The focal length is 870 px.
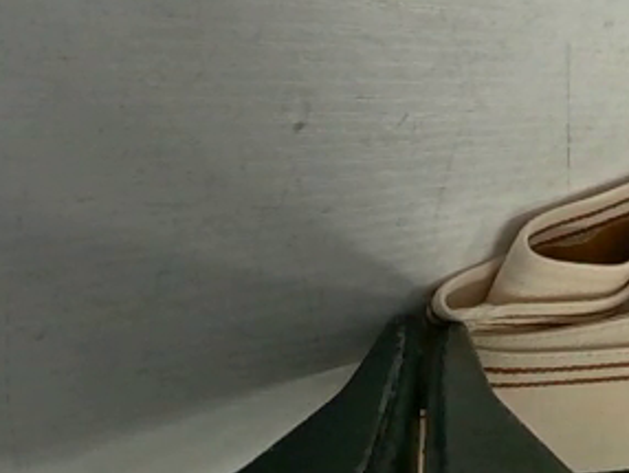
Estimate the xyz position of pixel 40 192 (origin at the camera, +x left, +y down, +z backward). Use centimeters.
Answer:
(2.8, -0.5, -9.6)

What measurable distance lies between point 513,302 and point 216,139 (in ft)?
0.221

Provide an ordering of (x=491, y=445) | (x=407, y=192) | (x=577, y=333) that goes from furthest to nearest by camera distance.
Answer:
(x=577, y=333)
(x=407, y=192)
(x=491, y=445)

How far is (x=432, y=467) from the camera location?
8.5 cm

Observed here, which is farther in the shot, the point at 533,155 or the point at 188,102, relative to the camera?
the point at 533,155

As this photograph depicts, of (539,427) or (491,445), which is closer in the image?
(491,445)

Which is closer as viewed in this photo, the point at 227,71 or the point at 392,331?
the point at 227,71

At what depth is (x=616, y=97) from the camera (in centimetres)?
13.0

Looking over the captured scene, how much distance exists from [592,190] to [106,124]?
0.088m

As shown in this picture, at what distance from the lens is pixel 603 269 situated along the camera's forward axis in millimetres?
144

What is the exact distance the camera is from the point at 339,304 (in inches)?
5.37

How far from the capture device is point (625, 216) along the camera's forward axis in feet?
0.495

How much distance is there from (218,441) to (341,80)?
0.072 metres

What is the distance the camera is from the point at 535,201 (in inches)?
5.55

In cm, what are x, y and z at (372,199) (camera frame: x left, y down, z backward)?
(-0.8, -0.5, -12.2)

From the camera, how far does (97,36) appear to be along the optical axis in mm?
86

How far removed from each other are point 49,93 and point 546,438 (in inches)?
4.26

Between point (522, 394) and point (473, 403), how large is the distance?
53 mm

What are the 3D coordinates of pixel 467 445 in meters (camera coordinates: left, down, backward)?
(-0.016, 0.022, -0.089)

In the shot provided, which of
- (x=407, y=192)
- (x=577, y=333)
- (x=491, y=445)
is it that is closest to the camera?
(x=491, y=445)

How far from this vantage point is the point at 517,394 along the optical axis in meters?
0.150

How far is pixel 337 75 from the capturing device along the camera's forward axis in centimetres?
10.2
